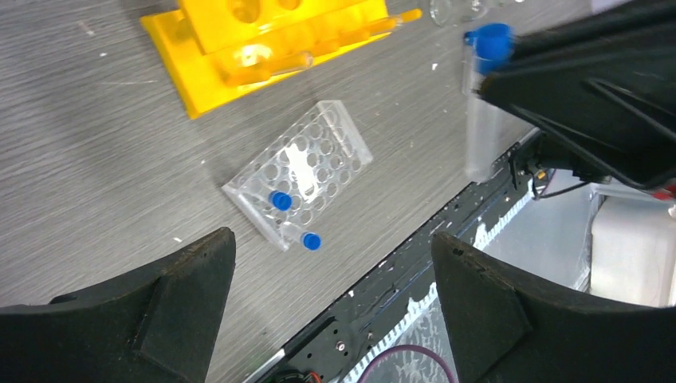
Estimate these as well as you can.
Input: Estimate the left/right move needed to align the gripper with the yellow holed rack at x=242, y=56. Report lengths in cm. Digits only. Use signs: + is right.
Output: -7.6
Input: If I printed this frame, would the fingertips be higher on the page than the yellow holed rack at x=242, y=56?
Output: no
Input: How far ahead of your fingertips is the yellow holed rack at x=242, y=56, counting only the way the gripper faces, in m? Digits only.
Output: 0.187
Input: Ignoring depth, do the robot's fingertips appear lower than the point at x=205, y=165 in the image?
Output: yes
